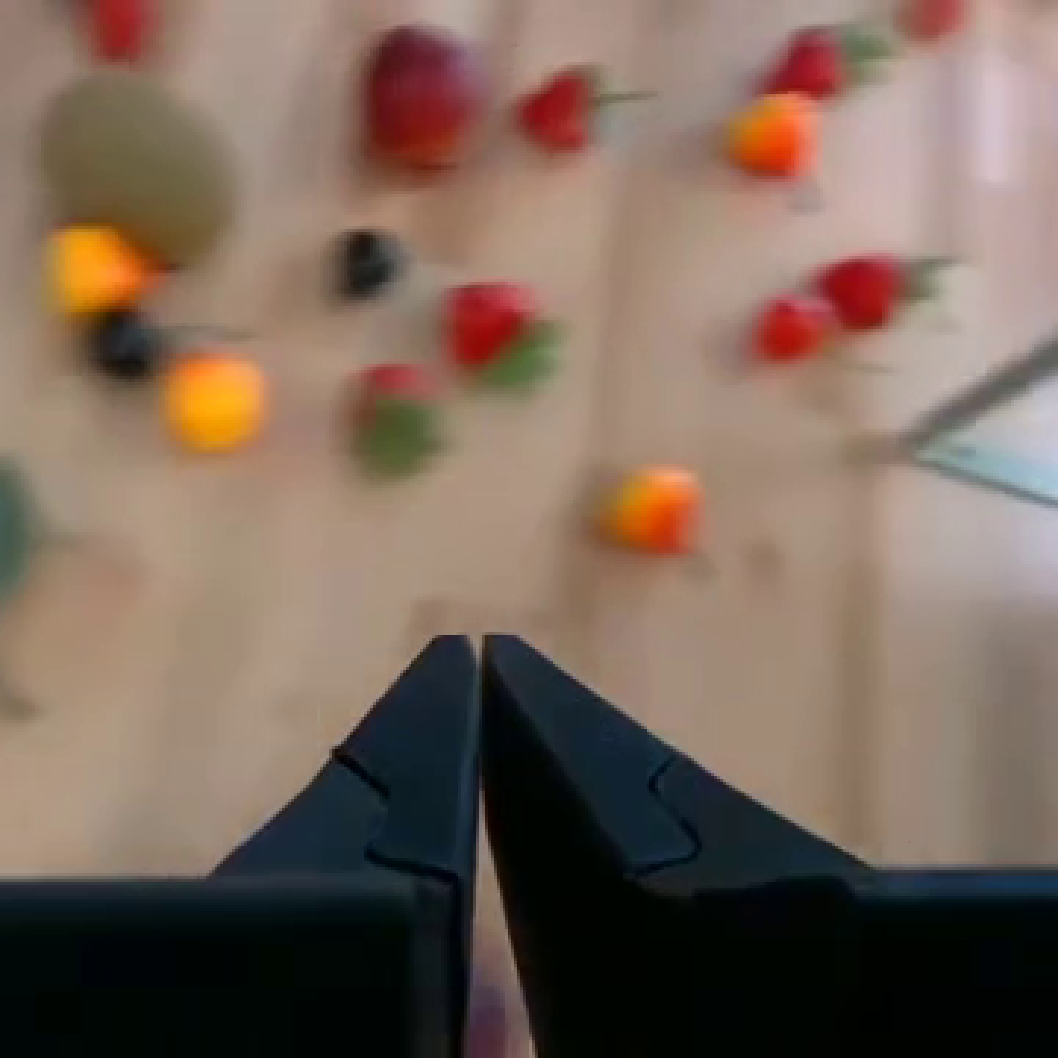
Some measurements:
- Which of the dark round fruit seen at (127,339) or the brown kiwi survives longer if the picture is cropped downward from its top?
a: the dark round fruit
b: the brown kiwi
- a
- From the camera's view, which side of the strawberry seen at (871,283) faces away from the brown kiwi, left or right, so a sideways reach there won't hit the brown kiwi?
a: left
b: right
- b
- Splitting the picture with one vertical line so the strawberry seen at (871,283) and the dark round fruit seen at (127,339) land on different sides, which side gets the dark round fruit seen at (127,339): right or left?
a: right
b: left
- b
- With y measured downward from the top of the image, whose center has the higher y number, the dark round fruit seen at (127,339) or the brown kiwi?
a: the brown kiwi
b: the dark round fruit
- b
